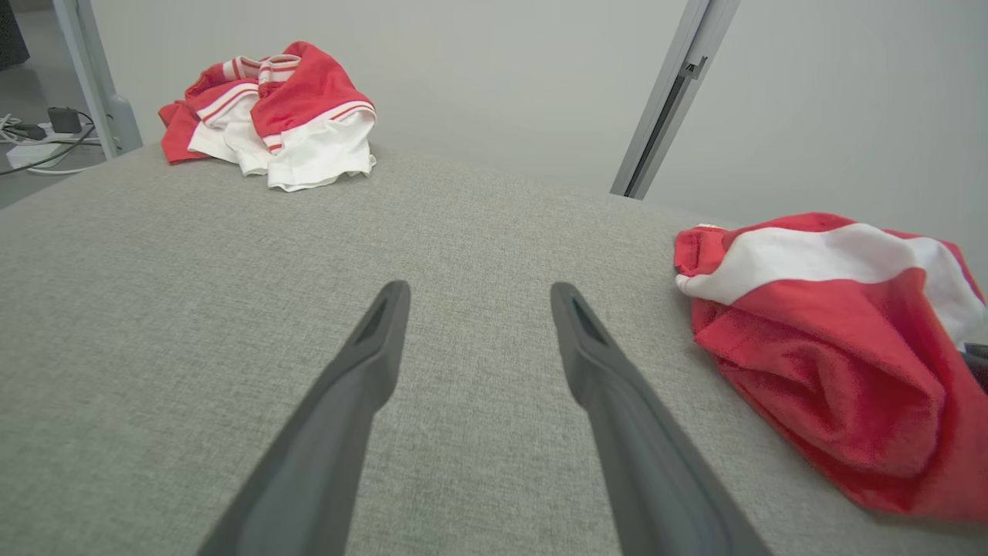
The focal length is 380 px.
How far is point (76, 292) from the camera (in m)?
0.188
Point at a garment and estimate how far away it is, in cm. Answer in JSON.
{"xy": [838, 302], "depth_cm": 17.3}
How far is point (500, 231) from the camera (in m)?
0.299
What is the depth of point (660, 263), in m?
0.300
